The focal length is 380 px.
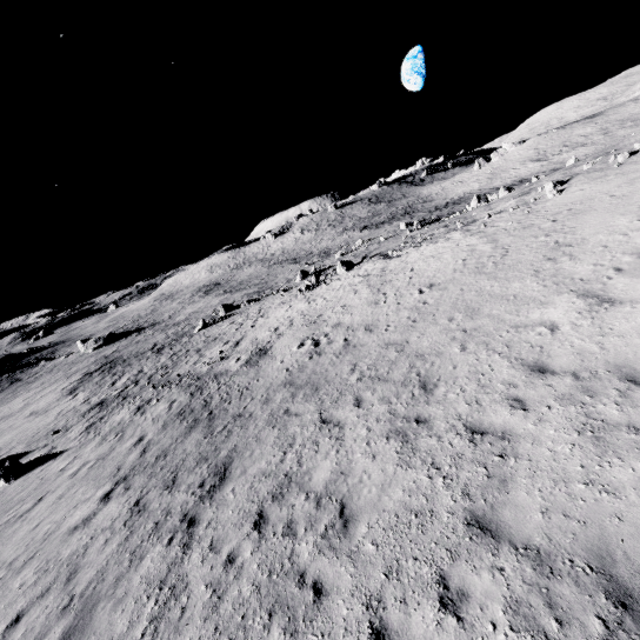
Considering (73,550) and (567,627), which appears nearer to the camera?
(567,627)

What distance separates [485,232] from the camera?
20.0m

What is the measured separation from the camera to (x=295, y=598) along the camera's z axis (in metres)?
5.96

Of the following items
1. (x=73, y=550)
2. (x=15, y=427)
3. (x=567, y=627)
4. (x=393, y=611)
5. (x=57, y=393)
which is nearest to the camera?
(x=567, y=627)

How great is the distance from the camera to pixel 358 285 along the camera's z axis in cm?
2398

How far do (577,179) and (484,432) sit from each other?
1763 cm

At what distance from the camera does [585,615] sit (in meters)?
4.36

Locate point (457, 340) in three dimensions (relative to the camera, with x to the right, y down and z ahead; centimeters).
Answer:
(402, 62, 1137)

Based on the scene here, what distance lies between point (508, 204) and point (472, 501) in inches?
839

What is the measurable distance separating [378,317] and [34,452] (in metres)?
20.4

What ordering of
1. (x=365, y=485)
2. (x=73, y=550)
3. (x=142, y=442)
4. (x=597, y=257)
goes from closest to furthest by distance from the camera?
(x=365, y=485)
(x=73, y=550)
(x=597, y=257)
(x=142, y=442)

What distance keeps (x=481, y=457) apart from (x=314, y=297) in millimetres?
21502

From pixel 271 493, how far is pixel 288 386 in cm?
555

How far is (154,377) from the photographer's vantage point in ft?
86.8

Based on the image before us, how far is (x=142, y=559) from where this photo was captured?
8.14 metres

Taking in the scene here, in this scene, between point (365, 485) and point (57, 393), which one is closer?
point (365, 485)

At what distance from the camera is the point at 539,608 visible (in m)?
4.57

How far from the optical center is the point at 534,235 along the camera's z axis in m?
15.7

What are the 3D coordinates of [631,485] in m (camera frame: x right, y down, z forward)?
(4.31, 2.30, 5.46)

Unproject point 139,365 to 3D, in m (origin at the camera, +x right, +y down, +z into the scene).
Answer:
(-17.22, 4.33, 34.84)

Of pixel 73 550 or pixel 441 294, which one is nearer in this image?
pixel 73 550

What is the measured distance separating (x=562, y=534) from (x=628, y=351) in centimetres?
445

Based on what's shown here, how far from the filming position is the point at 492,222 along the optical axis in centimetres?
2106
